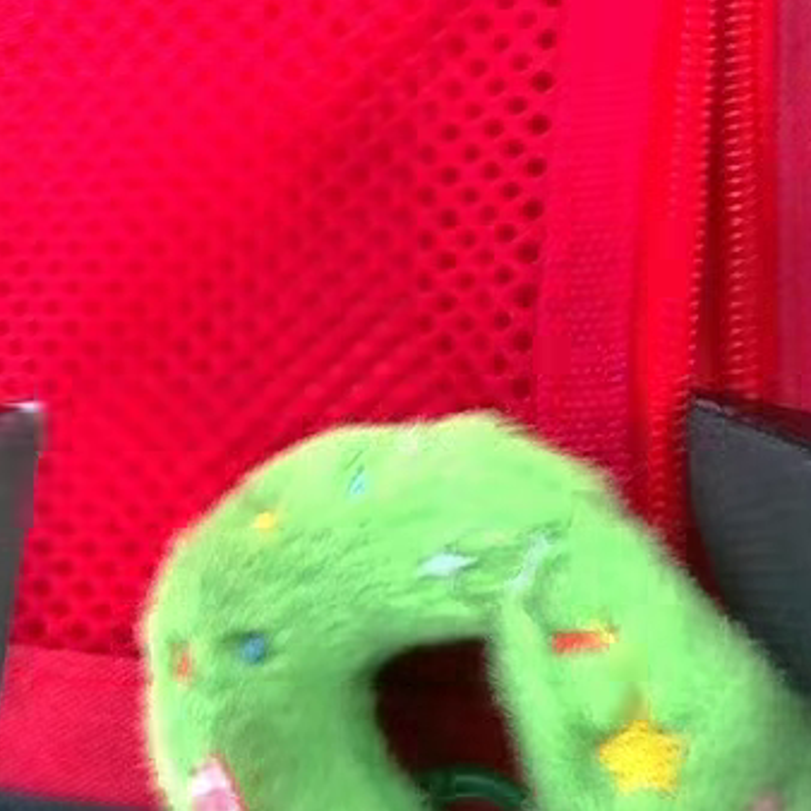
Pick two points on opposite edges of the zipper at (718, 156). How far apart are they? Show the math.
Actual span ≈ 1.3 cm
Endpoints: (648, 155), (770, 158)
Apparent span = sqrt((770 - 648)^2 + (158 - 155)^2) = 122 px
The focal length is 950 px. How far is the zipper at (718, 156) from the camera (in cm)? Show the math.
Distance from the camera = focal length * actual span / apparent span = 950 * 1.3 / 122 = 10.1 cm
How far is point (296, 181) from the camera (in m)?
0.113
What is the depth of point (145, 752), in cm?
10.4
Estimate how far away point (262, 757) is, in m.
0.081
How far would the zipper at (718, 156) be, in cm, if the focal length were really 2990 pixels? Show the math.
Distance from the camera = focal length * actual span / apparent span = 2990 * 1.3 / 122 = 31.9 cm
